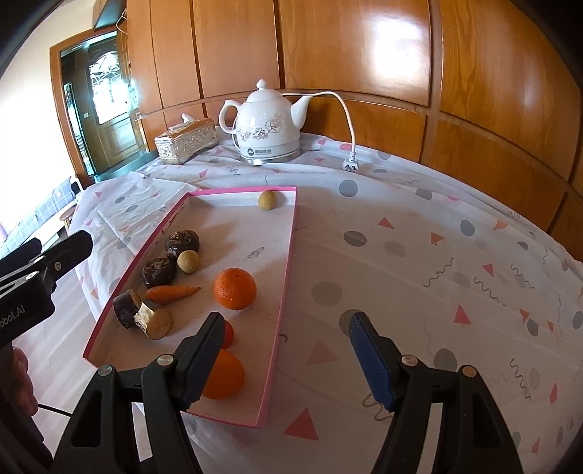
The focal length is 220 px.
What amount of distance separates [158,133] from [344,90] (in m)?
1.083

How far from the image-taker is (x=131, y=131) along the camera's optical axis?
2.910 m

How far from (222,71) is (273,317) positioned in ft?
2.478

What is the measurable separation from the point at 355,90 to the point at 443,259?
401mm

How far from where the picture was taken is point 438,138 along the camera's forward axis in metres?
0.342

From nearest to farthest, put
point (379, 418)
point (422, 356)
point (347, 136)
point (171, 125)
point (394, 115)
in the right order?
point (379, 418) → point (422, 356) → point (394, 115) → point (347, 136) → point (171, 125)

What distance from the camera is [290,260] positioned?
0.224 metres

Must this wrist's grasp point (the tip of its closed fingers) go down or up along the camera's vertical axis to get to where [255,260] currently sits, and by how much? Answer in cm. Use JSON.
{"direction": "up", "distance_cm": 3.0}

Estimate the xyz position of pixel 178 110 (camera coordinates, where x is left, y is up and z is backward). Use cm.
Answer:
(48.1, 64.4, -76.2)

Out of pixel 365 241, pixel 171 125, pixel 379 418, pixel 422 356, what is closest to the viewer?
pixel 379 418

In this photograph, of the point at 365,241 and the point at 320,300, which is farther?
the point at 365,241

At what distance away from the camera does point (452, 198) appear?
293 millimetres

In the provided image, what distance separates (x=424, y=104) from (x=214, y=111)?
2.228ft

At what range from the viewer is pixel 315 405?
142 millimetres

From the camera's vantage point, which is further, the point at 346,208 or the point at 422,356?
the point at 346,208

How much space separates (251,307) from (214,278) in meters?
0.060

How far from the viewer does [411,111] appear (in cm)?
34.2

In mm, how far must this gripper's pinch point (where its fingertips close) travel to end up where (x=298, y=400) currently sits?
78

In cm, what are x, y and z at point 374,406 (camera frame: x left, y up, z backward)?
(-6.8, -11.8, -13.6)

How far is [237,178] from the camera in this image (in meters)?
0.404

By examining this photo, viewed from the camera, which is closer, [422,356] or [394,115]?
[422,356]

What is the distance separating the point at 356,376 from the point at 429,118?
0.482m

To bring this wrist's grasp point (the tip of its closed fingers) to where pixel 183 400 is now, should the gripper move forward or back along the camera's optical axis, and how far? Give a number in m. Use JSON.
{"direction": "back", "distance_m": 0.073}

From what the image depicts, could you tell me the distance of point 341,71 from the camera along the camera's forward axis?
367 millimetres

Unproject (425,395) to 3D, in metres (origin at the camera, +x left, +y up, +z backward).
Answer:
(-0.045, -0.045, -0.051)

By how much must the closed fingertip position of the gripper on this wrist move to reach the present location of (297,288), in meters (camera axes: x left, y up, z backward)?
(-0.010, 0.002, -0.095)

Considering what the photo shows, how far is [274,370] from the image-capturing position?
165 mm
